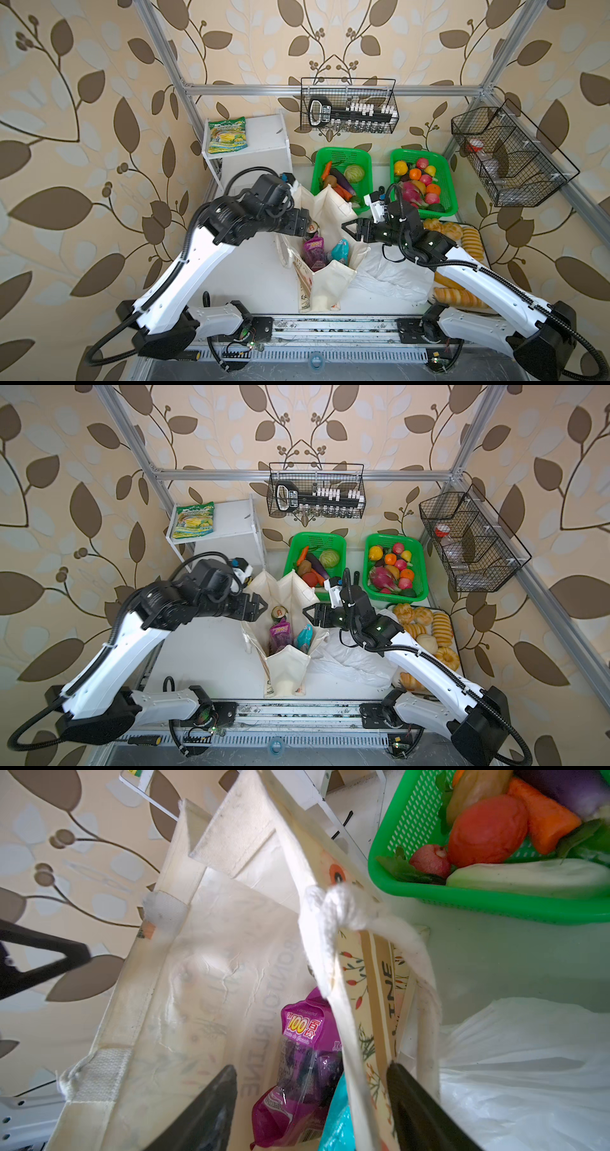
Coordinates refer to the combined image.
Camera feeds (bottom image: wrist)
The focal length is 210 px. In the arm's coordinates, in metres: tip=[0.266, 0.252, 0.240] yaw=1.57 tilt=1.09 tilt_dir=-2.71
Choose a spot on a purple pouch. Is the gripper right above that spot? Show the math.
Purple pouch: at (297, 1066)
Where the gripper would land: (430, 1073)
Offset right in the image: about -0.108 m
Offset up in the image: about 0.006 m
Image right, in the arm's axes = (cos(yaw), sin(yaw)) = (cos(1.57), sin(1.57)) = (0.001, 1.000)
Image up, in the arm's axes = (-sin(yaw), cos(yaw)) = (-1.000, 0.001)
Move = offset right * image right + offset up * image up = -0.108 * (0.001, 1.000) + 0.006 * (-1.000, 0.001) = (-0.006, -0.108) m
New position = tip + move = (0.266, 0.252) + (-0.006, -0.108) = (0.260, 0.144) m
Distance to move = sqrt((-0.006)^2 + (-0.108)^2) = 0.108 m
Lined up (within 0.02 m)? 0.108 >= 0.02, so no
